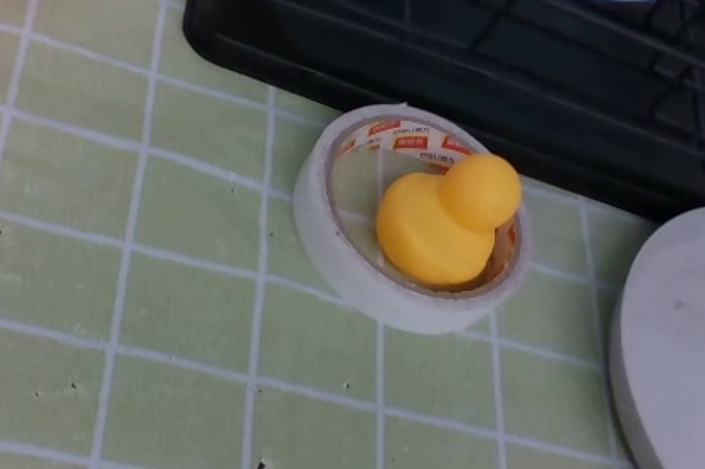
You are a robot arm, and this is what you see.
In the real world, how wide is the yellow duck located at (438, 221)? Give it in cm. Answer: About 5.5 centimetres, judging by the image.
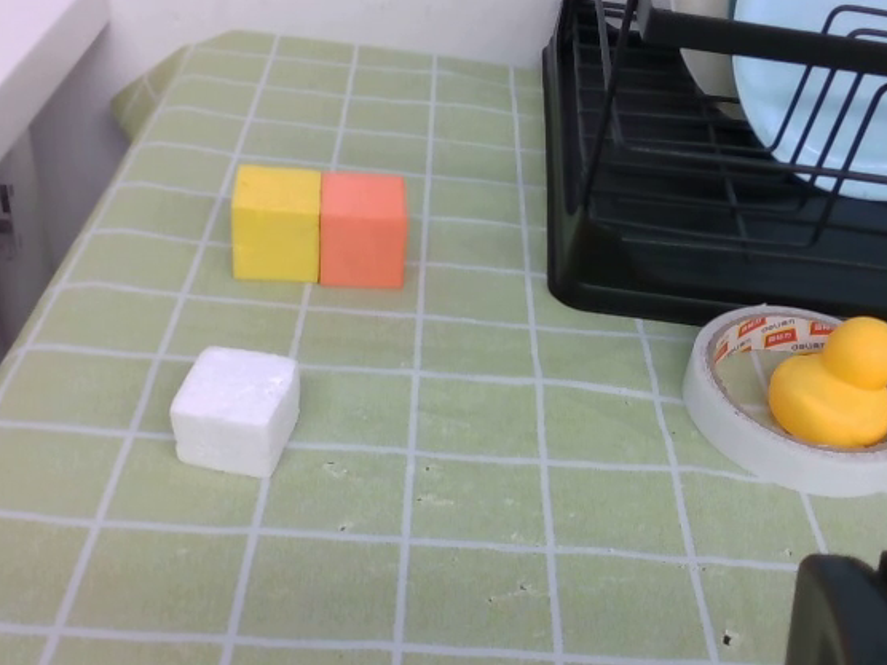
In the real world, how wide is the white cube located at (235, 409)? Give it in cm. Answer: About 4.5 centimetres, judging by the image.
